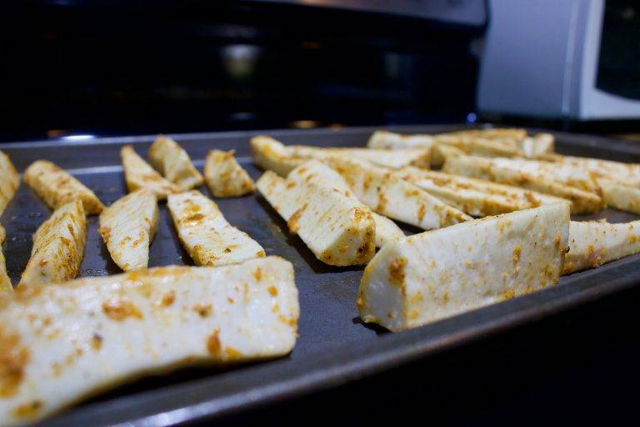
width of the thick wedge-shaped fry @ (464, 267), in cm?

2.5 cm.

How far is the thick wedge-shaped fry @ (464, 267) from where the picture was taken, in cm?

21.2 cm.

